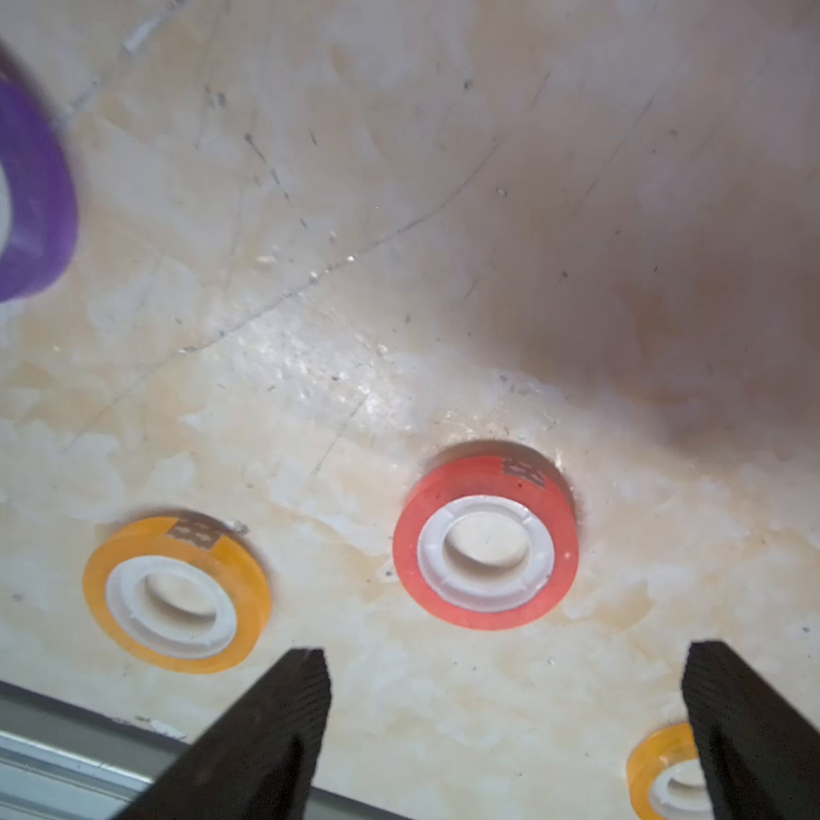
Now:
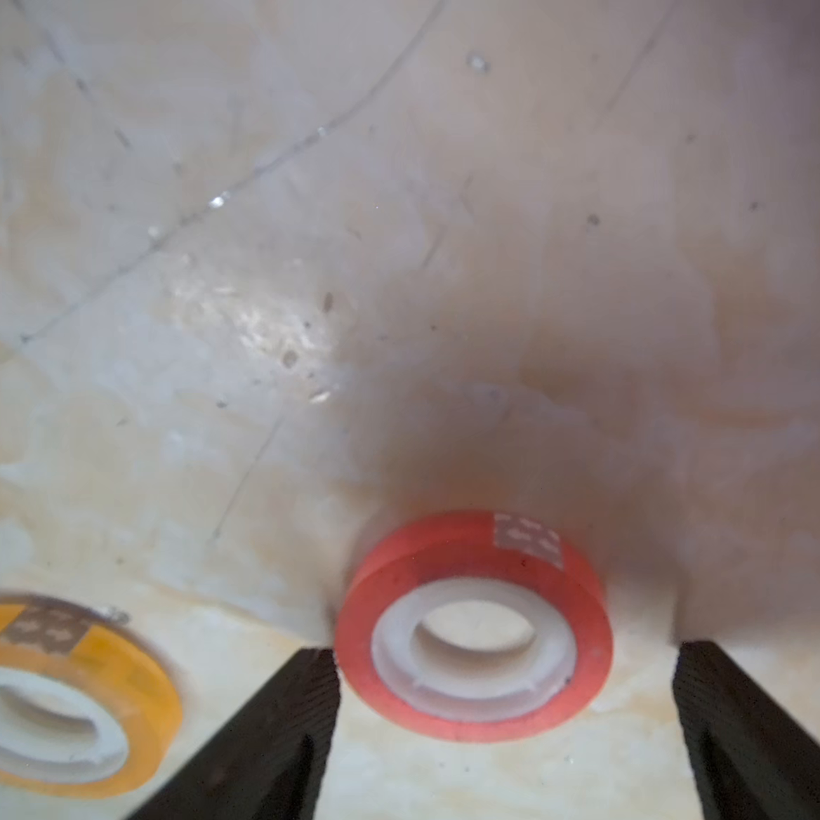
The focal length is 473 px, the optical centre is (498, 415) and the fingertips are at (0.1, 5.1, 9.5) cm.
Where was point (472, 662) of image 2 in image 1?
[483, 569]
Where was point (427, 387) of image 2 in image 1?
[463, 371]
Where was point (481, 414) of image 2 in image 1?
[496, 389]
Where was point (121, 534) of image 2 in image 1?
[254, 466]
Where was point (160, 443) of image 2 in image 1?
[292, 402]
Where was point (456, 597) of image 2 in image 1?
[475, 510]
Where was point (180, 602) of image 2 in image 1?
[285, 518]
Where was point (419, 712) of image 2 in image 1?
[444, 601]
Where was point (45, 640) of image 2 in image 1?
[195, 539]
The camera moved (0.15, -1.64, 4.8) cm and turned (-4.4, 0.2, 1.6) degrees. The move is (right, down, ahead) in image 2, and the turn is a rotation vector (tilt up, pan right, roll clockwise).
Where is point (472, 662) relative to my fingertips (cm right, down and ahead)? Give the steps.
Same point in image 1: (483, 569)
Lens distortion: small
With the camera's turn undone = (483, 569) rotated by (4.4, -0.2, -1.6) degrees = (485, 530)
Shift in y = 530 - 662 = -132 px
Pixels from centre = 530 - 415 = 115 px
Depth = (focal length * move down - pixels from centre * move ahead) / shift = (473 * (-1.64) - 115 * 4.8) / (-132) = (-775.72 - 552) / (-132) = -1327.72 / (-132) = 10.1 cm
Right of the camera ~ -0.6 cm
Down from the camera ~ 4.9 cm
Offset = (right, down, depth) - fingertips = (-0.6, 4.9, 10.1) - (0.1, 5.1, 9.5) = (-0.7, -0.2, 0.6) cm
Would the fingertips close on that exact spot? maybe
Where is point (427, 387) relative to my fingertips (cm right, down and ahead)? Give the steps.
Same point in image 1: (463, 371)
Lens distortion: small
With the camera's turn undone = (463, 371) rotated by (4.4, -0.2, -1.6) degrees = (459, 335)
Shift in y = 335 - 387 = -52 px
Pixels from centre = 335 - 415 = -80 px
Depth = (focal length * move down - pixels from centre * move ahead) / shift = (473 * (-1.64) - (-80) * 4.8) / (-52) = (-775.72 - (-384)) / (-52) = -391.72 / (-52) = 7.5 cm
Right of the camera = (x - centre x) * depth / focal length = (427 - 498) * 7.5 / 473 = -1.1 cm
Down from the camera = (y - centre y) * depth / focal length = (387 - 415) * 7.5 / 473 = -0.4 cm
Offset = (right, down, depth) - fingertips = (-1.1, -0.4, 7.5) - (0.1, 5.1, 9.5) = (-1.2, -5.5, -2.0) cm
Would the fingertips close on that exact spot? no
